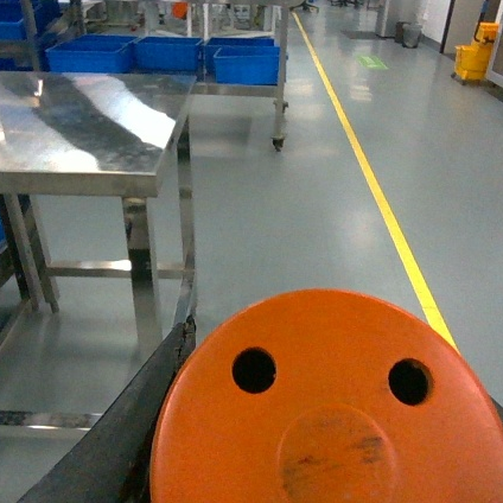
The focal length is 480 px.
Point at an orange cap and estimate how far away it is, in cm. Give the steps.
Pixel: (335, 408)
Opposite edges: (166, 395), (488, 395)
Size in the image = 488 - 166 = 322 px
True size: about 4.6 cm
Distance = focal length * true size / size in the image = 480 * 4.6 / 322 = 6.9 cm
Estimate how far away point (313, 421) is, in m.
0.063
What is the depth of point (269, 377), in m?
0.069
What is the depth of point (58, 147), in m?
0.793
